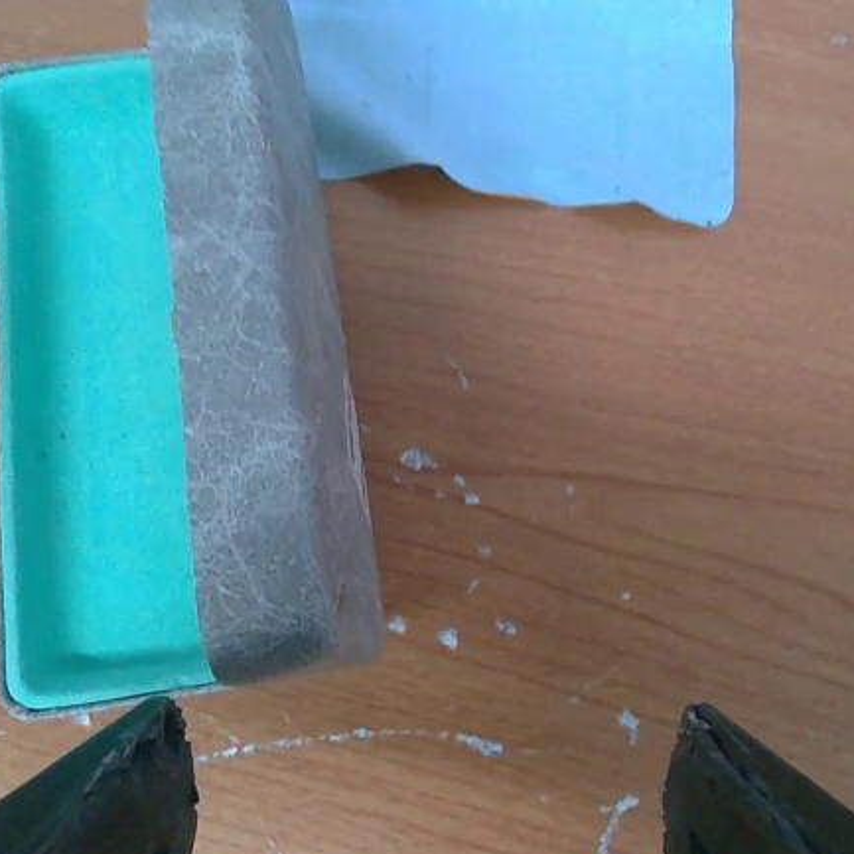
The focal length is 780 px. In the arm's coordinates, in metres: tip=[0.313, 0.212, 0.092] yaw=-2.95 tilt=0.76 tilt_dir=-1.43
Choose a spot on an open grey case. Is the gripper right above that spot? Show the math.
Open grey case: pixel (261, 355)
Spot straight below the gripper: (415, 714)
Gap right in the picture: about -0.023 m
Gap up in the picture: about 0.050 m
Picture right, in the arm's axes = (cos(yaw), sin(yaw)) = (cos(-2.95), sin(-2.95)) = (-0.982, -0.190)
Picture up, in the arm's axes = (-sin(yaw), cos(yaw)) = (0.190, -0.982)
Move = gap right * picture right + gap up * picture up = -0.023 * (-0.982, -0.190) + 0.050 * (0.190, -0.982) = (0.032, -0.045) m
New position = tip + move = (0.313, 0.212) + (0.032, -0.045) = (0.345, 0.167) m
Length of the move = sqrt(0.032^2 + (-0.045)^2) = 0.055 m
Lined up (within 0.02 m)? 0.055 >= 0.02, so no
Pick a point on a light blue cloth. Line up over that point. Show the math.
Light blue cloth: pixel (517, 99)
Spot straight below the gripper: (415, 714)
Gap right in the picture: about 0.030 m
Gap up in the picture: about 0.166 m
Picture right, in the arm's axes = (cos(yaw), sin(yaw)) = (cos(-2.95), sin(-2.95)) = (-0.982, -0.190)
Picture up, in the arm's axes = (-sin(yaw), cos(yaw)) = (0.190, -0.982)
Move = gap right * picture right + gap up * picture up = 0.030 * (-0.982, -0.190) + 0.166 * (0.190, -0.982) = (0.002, -0.169) m
New position = tip + move = (0.313, 0.212) + (0.002, -0.169) = (0.315, 0.043) m
Length of the move = sqrt(0.002^2 + (-0.169)^2) = 0.169 m
Lined up before moving (within 0.02 m)? 0.169 >= 0.02, so no
